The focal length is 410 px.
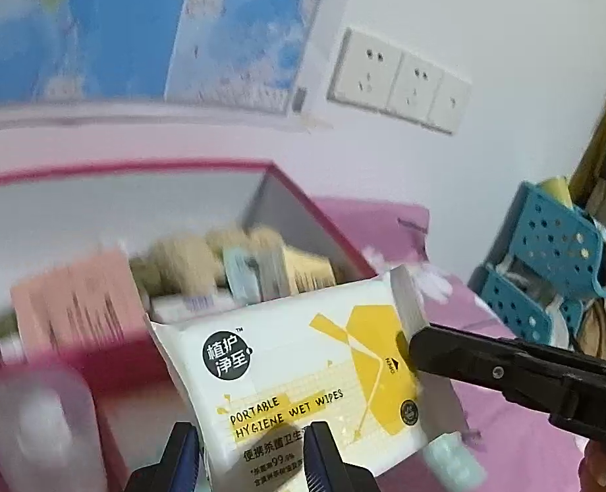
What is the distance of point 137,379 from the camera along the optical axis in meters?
0.19

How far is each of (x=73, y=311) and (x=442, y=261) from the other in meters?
0.71

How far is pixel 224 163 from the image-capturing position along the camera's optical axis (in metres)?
0.36

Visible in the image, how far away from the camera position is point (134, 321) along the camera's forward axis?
0.19 metres

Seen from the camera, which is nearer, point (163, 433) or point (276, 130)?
point (163, 433)

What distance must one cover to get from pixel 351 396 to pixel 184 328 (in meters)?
0.07

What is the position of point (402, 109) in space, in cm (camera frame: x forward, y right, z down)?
(49.0, 12.8, -17.9)

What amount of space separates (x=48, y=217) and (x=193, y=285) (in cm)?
15.6

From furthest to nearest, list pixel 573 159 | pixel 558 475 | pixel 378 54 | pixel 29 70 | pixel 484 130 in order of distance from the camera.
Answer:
pixel 573 159, pixel 484 130, pixel 378 54, pixel 558 475, pixel 29 70

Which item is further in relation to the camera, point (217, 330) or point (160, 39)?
point (160, 39)

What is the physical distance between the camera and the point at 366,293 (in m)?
0.17

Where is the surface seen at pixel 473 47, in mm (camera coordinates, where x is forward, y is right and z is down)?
(498, 247, -295)

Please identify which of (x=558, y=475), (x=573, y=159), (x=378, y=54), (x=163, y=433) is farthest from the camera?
(x=573, y=159)

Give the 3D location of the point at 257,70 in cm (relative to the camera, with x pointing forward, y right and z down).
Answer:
(37.1, -3.9, -17.4)

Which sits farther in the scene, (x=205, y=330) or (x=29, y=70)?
(x=29, y=70)

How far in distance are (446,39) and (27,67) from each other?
475 millimetres

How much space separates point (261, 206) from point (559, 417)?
0.33m

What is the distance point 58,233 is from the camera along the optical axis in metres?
0.29

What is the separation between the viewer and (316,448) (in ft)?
0.32

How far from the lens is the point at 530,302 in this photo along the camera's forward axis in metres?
0.79

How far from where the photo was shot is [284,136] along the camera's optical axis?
432 millimetres

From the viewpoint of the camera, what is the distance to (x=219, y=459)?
10.4 cm

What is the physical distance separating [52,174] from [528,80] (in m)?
0.73
